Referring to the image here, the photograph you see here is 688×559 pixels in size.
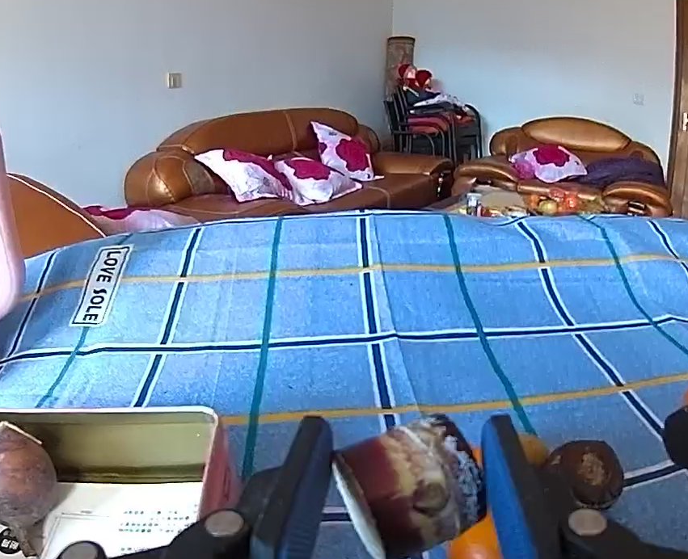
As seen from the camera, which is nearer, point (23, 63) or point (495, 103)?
point (23, 63)

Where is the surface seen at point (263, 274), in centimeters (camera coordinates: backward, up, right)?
(-40.3, 0.5, -6.7)

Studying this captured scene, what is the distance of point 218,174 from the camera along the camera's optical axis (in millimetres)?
2306

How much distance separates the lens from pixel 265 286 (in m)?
0.393

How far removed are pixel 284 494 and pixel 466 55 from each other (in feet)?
14.893

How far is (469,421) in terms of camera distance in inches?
10.36

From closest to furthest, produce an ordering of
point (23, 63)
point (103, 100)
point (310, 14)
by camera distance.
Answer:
point (23, 63)
point (103, 100)
point (310, 14)

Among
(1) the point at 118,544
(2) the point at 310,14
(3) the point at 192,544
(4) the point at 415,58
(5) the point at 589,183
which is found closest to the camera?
(3) the point at 192,544

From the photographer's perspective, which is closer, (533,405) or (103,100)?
(533,405)

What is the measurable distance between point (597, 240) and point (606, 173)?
3087 millimetres

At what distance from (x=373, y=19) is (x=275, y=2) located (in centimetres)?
126.8

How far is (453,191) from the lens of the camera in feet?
11.091

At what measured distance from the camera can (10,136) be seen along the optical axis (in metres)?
1.816

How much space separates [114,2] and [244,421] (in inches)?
103.86

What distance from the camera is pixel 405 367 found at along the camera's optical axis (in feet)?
1.028

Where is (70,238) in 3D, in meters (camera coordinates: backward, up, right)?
(-1.001, 0.098, -0.625)

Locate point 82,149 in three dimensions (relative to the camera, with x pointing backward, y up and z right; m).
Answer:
(-2.162, 0.649, -1.318)

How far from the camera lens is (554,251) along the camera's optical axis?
415 mm

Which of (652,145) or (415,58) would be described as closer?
(652,145)

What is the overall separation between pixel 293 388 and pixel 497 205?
1.936 meters

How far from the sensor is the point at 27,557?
0.550 feet

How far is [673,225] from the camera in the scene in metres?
0.446

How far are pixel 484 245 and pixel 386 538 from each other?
0.355 m
